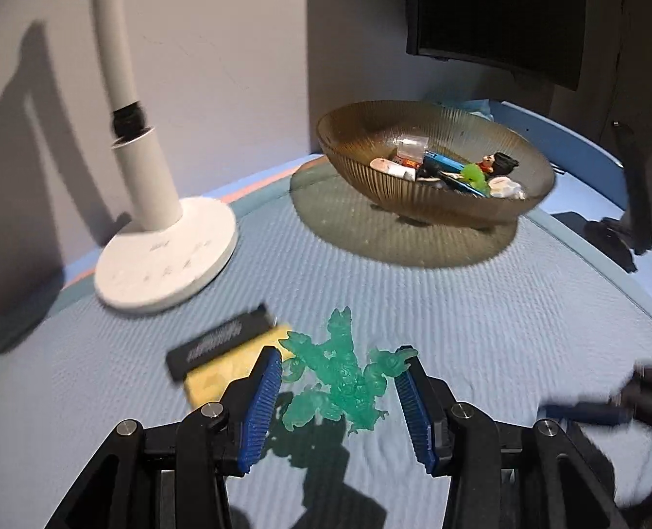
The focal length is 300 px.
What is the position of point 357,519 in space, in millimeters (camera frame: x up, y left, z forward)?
(-135, -16, 115)

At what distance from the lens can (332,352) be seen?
0.371 feet

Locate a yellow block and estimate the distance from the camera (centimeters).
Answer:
[222, 375], 16.8 centimeters

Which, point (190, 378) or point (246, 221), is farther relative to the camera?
point (246, 221)

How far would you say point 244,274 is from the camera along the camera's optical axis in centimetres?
24.4

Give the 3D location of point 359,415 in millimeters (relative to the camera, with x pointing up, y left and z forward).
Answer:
(-57, -12, 102)

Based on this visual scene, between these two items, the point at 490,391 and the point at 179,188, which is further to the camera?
the point at 179,188

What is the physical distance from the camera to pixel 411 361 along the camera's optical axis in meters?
0.106

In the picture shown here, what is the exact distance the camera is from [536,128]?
446 mm

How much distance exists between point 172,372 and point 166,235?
14.9cm

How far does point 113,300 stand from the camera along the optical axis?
0.207 m

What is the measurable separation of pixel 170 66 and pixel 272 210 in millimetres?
206

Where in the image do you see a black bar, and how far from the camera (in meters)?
(217, 341), 0.185 meters

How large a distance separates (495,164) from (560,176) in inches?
9.65

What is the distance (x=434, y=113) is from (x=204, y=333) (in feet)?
1.350

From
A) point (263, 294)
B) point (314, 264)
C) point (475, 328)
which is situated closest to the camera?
point (475, 328)

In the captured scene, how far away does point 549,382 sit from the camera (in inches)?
6.22

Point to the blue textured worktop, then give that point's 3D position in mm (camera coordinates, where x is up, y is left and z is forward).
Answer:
[509,322], at (-44, -143, 199)

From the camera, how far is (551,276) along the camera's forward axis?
22.8 cm

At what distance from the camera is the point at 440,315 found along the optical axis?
8.14 inches
